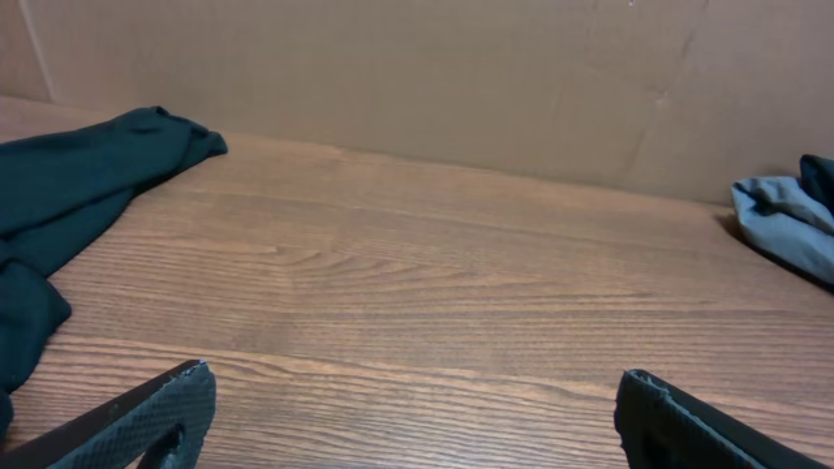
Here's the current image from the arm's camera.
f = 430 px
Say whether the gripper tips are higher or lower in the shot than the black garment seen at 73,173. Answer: In the shot, the gripper tips appear lower than the black garment seen at 73,173.
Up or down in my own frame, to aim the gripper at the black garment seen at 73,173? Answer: You'd move down.
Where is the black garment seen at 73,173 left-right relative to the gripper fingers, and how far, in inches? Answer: Should be 12.3 inches to the left.
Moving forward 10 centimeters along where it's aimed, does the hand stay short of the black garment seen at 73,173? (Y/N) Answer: Y.
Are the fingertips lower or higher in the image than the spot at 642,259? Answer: The fingertips are lower in the image.
